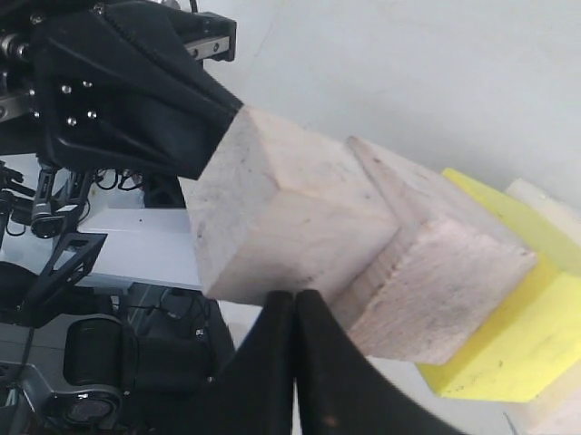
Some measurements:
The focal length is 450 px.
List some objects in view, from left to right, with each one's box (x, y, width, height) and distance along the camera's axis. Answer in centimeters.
- white wooden block: [182, 106, 216, 198], 10.2 cm
- white wooden block: [331, 138, 205, 226], 12.3 cm
- yellow block: [418, 169, 163, 232], 14.8 cm
- white wooden block: [506, 179, 75, 256], 17.6 cm

